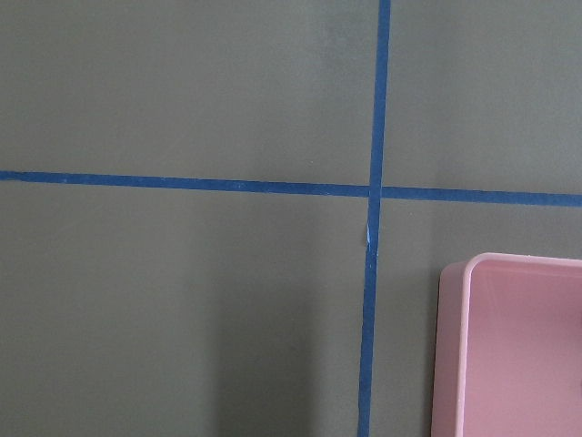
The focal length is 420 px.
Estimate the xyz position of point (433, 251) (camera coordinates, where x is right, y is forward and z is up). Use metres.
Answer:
(0.120, 0.358, -0.029)

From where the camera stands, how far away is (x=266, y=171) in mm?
380

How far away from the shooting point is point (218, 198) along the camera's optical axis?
38.3 cm

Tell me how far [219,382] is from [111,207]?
0.189 metres

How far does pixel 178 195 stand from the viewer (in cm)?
38.7

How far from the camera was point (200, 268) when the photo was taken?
0.380 metres

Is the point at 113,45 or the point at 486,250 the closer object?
the point at 486,250

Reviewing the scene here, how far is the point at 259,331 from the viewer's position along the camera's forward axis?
0.369 m

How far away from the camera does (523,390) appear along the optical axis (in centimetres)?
34.0

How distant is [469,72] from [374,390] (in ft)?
0.935

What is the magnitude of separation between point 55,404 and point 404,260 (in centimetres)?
34.2

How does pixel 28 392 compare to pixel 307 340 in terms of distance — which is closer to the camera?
pixel 307 340

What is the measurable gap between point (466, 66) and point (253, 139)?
19.8cm

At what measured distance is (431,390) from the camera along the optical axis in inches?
13.75

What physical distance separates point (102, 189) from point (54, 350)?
6.10 inches

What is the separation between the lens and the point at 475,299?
1.144 feet

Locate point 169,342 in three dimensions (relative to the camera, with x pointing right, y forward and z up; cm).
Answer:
(-11.0, 37.8, -11.3)

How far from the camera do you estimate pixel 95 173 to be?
39.8 cm

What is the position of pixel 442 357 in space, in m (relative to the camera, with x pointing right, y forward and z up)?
(0.113, 0.316, -0.105)

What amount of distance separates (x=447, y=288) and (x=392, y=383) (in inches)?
3.97
